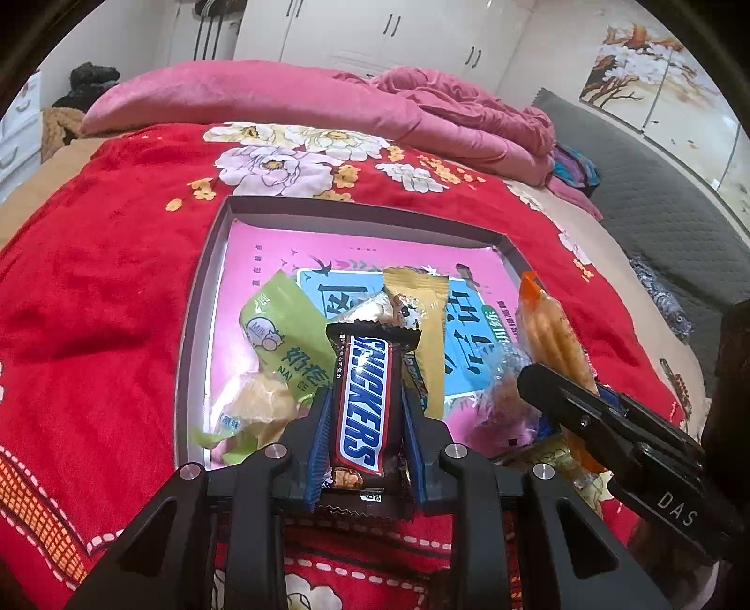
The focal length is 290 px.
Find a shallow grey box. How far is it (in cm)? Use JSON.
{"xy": [197, 310], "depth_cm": 14.8}
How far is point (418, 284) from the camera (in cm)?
15.6
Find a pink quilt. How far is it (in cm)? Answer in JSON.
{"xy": [281, 99], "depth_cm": 40.8}
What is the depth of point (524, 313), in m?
0.124
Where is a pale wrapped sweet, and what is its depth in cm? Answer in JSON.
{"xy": [260, 399], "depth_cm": 11.8}
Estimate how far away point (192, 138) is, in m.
0.312
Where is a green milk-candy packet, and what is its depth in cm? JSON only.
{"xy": [286, 338], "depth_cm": 12.9}
